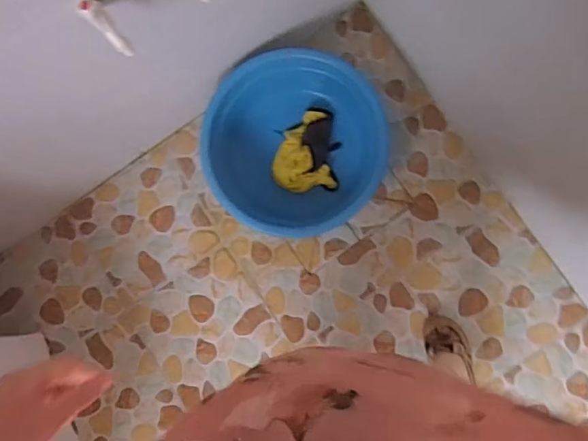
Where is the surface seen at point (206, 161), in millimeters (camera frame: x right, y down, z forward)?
(-199, -134, 1180)

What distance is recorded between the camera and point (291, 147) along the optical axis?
1.246 metres

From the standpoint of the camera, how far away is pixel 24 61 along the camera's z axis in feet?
3.245

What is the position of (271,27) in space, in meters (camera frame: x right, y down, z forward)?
(-0.055, -0.481, 1.293)

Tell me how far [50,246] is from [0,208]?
0.156 metres

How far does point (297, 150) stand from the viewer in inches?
49.08

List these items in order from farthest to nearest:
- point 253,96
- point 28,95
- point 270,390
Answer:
point 253,96 → point 28,95 → point 270,390

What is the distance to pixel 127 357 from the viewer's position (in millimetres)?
1279

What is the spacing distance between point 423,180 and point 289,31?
1.650 feet

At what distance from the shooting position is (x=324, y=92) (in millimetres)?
1253

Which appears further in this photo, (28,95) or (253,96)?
(253,96)

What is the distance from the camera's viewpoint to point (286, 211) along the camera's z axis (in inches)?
49.59

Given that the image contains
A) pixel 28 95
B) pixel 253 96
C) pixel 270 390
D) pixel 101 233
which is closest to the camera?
pixel 270 390

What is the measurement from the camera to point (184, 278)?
1282mm

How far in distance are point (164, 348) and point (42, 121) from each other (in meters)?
0.600

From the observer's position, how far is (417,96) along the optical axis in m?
1.259

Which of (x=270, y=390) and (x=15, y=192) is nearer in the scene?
(x=270, y=390)

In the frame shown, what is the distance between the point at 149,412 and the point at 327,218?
0.638 metres

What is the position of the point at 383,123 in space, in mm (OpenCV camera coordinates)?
(194, -210, 1121)

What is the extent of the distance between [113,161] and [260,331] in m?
0.554

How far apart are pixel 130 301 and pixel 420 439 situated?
0.898 metres

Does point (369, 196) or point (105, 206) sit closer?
point (369, 196)

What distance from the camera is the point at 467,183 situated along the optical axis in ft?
3.994
